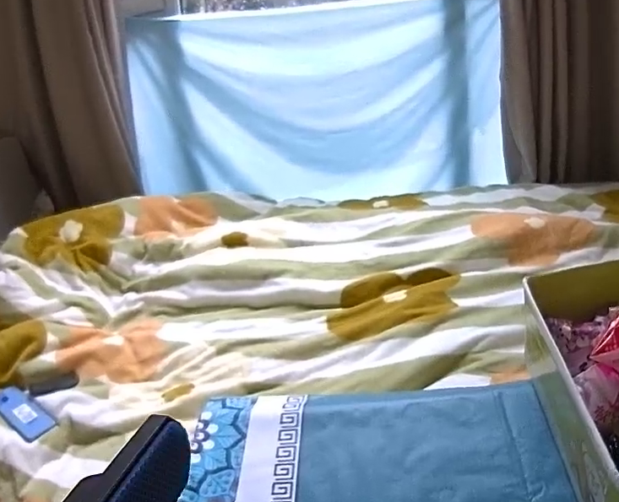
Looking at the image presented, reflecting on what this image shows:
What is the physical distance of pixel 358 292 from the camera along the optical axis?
1.04m

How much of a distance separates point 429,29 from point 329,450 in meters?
1.35

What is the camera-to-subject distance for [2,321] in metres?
0.99

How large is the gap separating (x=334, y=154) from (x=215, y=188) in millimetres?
415

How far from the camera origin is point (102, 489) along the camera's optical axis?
8.8 centimetres

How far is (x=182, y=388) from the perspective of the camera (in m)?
0.89

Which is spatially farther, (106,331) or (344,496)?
(106,331)

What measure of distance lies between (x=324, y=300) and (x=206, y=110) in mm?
880

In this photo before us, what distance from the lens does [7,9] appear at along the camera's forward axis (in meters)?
1.28

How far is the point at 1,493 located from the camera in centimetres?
71.3

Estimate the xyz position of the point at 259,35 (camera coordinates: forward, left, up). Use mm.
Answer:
(1522, 175, 663)

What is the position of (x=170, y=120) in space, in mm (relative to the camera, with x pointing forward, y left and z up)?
(1649, 470, 428)

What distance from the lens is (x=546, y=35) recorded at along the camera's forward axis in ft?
4.13

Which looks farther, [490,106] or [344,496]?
[490,106]

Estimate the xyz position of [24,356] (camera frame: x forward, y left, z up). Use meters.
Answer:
(0.928, 0.589, -0.200)

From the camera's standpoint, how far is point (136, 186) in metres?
1.59

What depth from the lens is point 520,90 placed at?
1.35 m

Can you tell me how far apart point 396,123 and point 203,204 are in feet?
2.13

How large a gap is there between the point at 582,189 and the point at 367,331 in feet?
2.76

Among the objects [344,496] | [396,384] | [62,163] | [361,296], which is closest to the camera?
[344,496]

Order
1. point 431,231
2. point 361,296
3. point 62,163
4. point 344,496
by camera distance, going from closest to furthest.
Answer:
point 344,496 < point 361,296 < point 431,231 < point 62,163

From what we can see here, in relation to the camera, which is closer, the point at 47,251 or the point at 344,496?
the point at 344,496

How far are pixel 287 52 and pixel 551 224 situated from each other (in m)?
0.94
